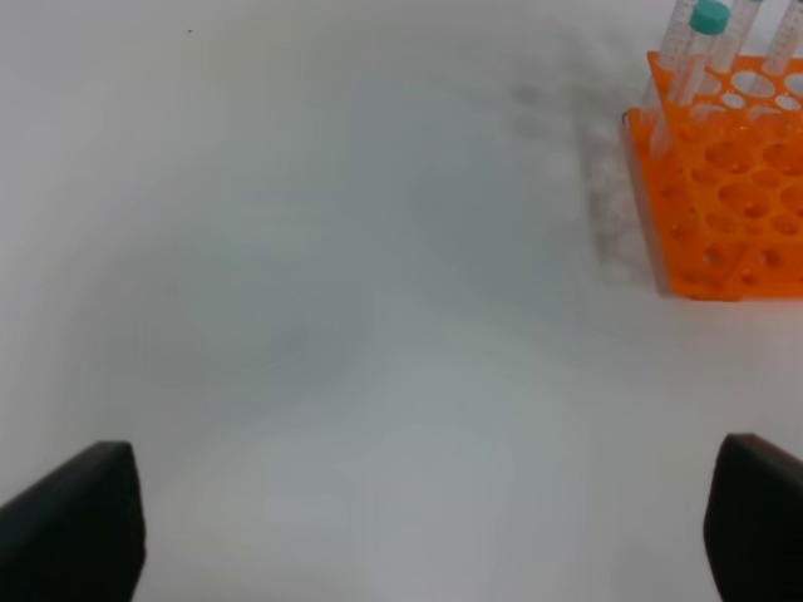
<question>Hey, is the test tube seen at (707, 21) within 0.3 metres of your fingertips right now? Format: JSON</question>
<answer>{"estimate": false}</answer>
